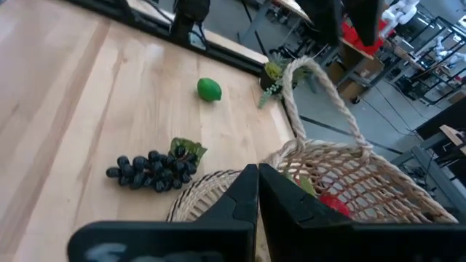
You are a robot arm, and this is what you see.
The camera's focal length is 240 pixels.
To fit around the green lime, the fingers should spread 5.6 cm.
